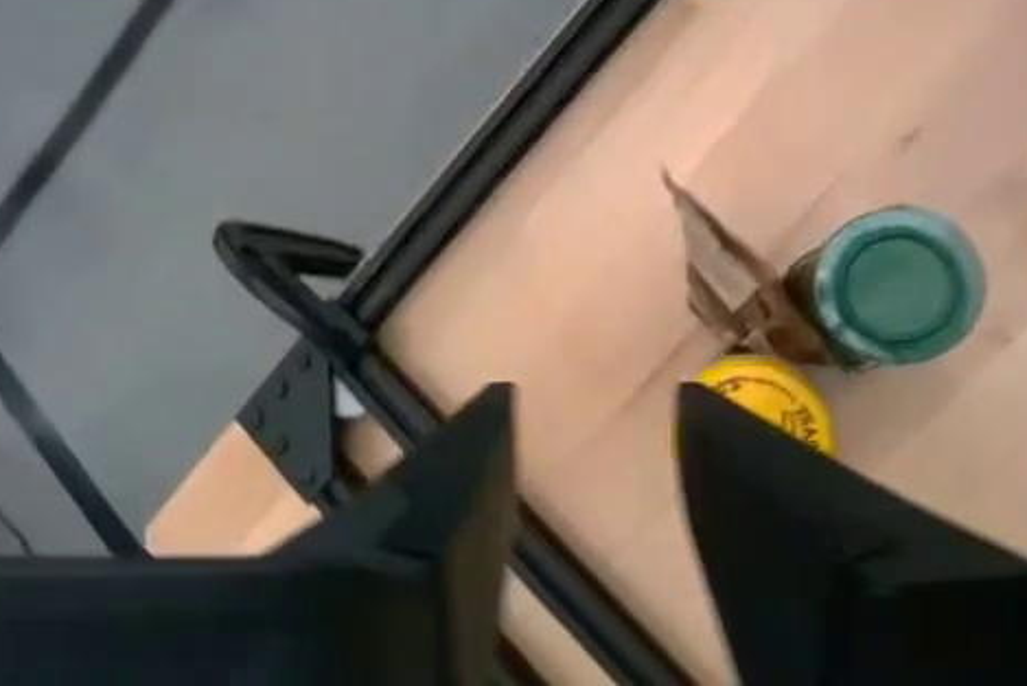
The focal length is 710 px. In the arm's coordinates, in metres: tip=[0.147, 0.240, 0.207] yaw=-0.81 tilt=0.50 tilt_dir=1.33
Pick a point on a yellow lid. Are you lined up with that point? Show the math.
Yellow lid: at (758, 382)
Going straight down, the gripper lands at: (695, 372)
Gap right in the picture ≈ 0.025 m
Gap up in the picture ≈ 0.002 m
Picture right, in the arm's axes = (cos(yaw), sin(yaw)) = (cos(-0.81), sin(-0.81)) = (0.689, -0.724)
Picture up, in the arm's axes = (-sin(yaw), cos(yaw)) = (0.724, 0.689)
Move = gap right × picture right + gap up × picture up = 0.025 × (0.689, -0.724) + 0.002 × (0.724, 0.689) = (0.019, -0.017) m
Target = tip + move = (0.147, 0.240) + (0.019, -0.017) = (0.166, 0.223) m
Length of the move = √(0.019² + (-0.017)²) = 0.025 m
Lined up (within 0.02 m)? 0.025 ≥ 0.02, so no
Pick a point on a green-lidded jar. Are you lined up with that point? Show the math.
Green-lidded jar: at (885, 288)
Going straight down, the gripper lands at: (695, 372)
Gap right in the picture ≈ 0.060 m
Gap up in the picture ≈ 0.028 m
Picture right, in the arm's axes = (cos(yaw), sin(yaw)) = (cos(-0.81), sin(-0.81)) = (0.689, -0.724)
Picture up, in the arm's axes = (-sin(yaw), cos(yaw)) = (0.724, 0.689)
Move = gap right × picture right + gap up × picture up = 0.060 × (0.689, -0.724) + 0.028 × (0.724, 0.689) = (0.062, -0.024) m
Target = tip + move = (0.147, 0.240) + (0.062, -0.024) = (0.209, 0.216) m
Length of the move = √(0.062² + (-0.024)²) = 0.066 m
Lined up (within 0.02 m)? 0.066 ≥ 0.02, so no
